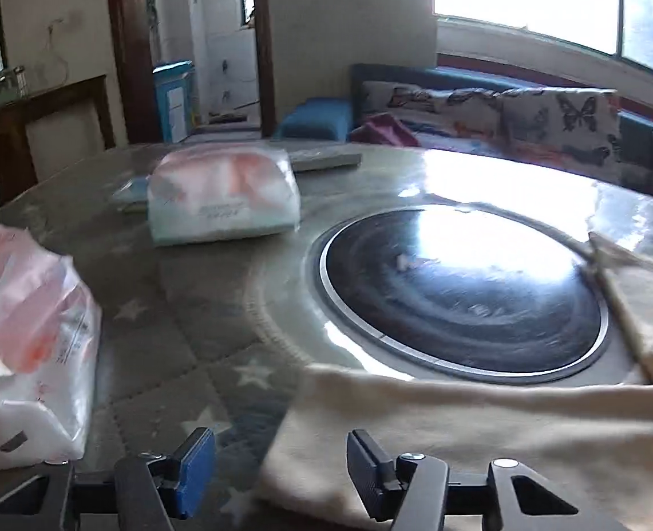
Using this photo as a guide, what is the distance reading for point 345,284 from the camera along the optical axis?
0.298m

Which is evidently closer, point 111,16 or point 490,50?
point 111,16

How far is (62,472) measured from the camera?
74 mm

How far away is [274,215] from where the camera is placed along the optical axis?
0.334 m

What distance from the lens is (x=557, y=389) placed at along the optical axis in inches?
8.11

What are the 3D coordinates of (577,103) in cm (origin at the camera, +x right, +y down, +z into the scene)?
(115.0, -78.2, 159.7)

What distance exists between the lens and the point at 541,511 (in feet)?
0.239

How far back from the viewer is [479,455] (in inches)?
6.65

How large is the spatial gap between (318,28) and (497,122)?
0.923m

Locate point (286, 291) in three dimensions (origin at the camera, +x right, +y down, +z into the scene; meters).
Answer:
(-0.027, 0.018, 0.287)

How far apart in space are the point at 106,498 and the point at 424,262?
0.942 ft

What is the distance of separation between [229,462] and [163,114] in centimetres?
326.4

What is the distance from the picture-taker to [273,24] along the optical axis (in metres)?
1.828

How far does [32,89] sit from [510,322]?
2817mm

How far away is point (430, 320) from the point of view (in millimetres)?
265

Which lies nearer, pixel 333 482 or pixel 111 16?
pixel 333 482

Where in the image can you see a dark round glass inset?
(462, 287)

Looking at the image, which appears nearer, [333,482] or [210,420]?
[333,482]
